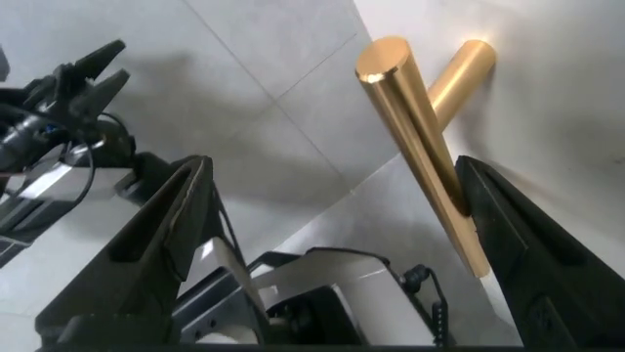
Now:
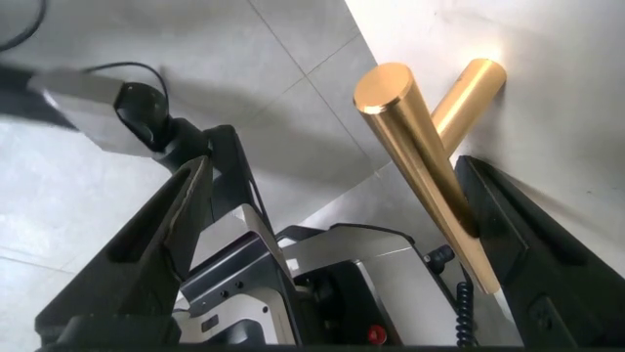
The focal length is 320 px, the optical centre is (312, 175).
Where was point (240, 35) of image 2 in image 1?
[206, 66]
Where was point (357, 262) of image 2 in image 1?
[335, 287]
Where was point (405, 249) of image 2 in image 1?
[381, 272]
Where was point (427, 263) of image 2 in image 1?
[402, 284]
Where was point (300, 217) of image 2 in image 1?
[276, 242]
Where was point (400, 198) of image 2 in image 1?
[376, 216]
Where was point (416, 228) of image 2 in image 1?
[393, 246]
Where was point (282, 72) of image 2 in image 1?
[251, 100]
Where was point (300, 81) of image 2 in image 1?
[269, 108]
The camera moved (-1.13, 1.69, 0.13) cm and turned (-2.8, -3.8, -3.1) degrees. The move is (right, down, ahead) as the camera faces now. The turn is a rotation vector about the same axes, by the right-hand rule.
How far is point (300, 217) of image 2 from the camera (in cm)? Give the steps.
Same point in image 1: (276, 242)
Lens distortion: small
With the camera's turn undone = (276, 242) rotated by (2.8, 3.8, 3.1) degrees = (294, 224)
Shift in y = 224 - 217 = 7 px, too small to triangulate
Depth by eye ≈ 94.2 cm
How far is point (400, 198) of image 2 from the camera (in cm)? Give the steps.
Same point in image 1: (376, 216)
Lens distortion: small
With the camera's turn undone = (376, 216) rotated by (2.8, 3.8, 3.1) degrees = (396, 205)
Shift in y = 205 - 198 = 7 px, too small to triangulate
Depth by eye ≈ 78.5 cm
